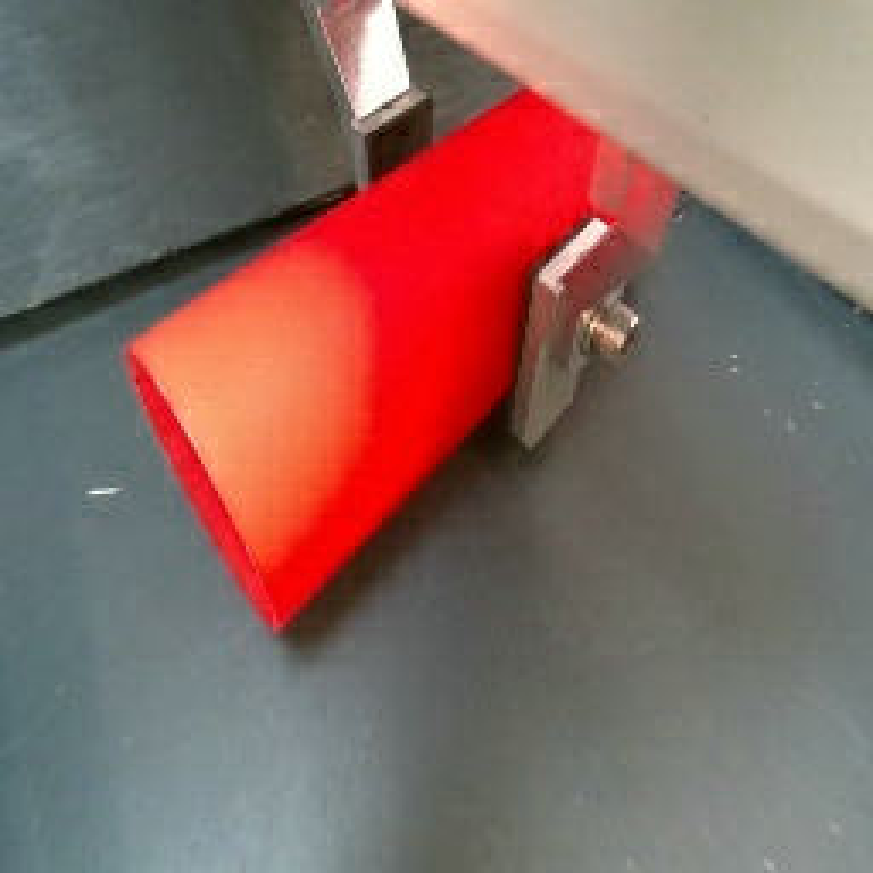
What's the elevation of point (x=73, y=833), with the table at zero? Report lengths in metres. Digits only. 0.000
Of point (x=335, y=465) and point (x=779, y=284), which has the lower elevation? point (x=779, y=284)
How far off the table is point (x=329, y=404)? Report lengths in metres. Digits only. 0.037
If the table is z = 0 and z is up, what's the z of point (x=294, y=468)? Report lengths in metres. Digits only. 0.034
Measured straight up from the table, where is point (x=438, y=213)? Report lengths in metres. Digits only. 0.043
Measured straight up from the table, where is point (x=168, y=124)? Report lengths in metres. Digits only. 0.028
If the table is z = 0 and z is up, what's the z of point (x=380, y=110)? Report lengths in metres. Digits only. 0.042
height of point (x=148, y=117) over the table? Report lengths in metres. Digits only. 0.030
